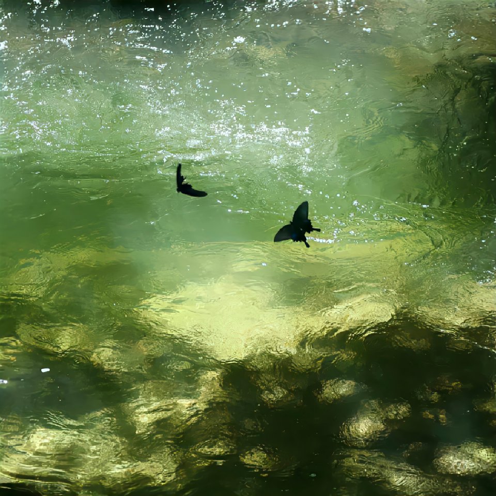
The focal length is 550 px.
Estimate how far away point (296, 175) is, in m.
1.364
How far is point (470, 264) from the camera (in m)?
1.357
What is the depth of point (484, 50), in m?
1.341
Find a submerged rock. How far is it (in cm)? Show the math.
Location: (372, 422)
Opposite edges: (342, 438), (407, 403)
Size in pixels = √((407 − 342)² + (438 − 403)²) = 74 px
Real size ≈ 18.0 cm
Distance from the camera = focal length × real size / size in pixels = 550 × 18.0 / 74 = 133.8 cm
